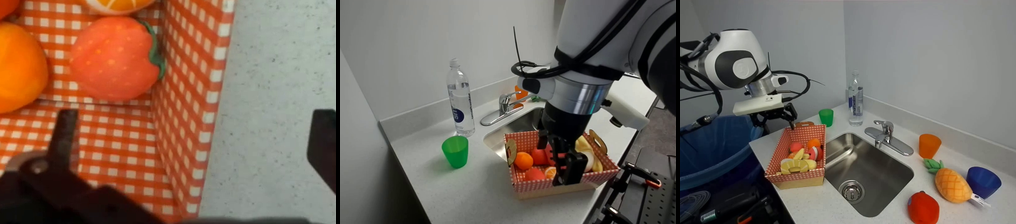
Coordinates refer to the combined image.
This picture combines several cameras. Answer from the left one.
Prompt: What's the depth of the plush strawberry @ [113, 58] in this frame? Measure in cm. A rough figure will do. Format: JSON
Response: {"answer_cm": 24}

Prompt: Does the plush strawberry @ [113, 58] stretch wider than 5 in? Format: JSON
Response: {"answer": false}

